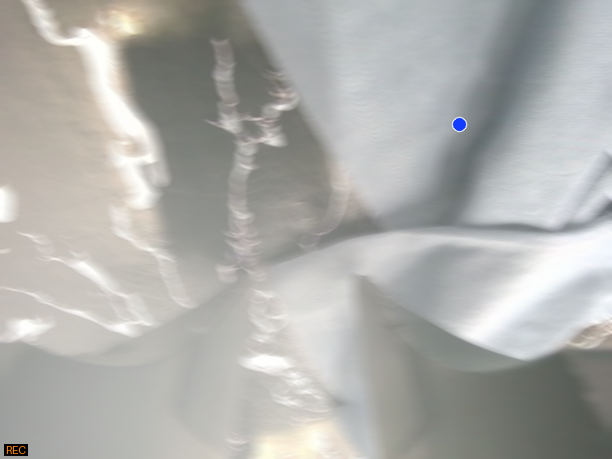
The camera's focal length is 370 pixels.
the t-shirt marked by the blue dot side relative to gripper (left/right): right
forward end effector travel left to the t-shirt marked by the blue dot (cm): 2.8
